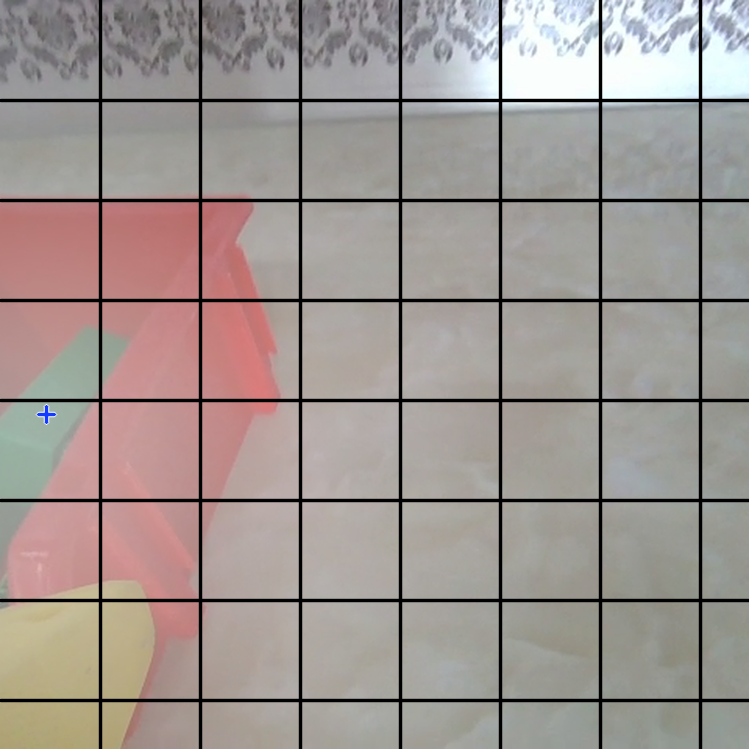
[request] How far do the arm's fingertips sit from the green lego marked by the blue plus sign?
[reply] My estimate: 166 mm.
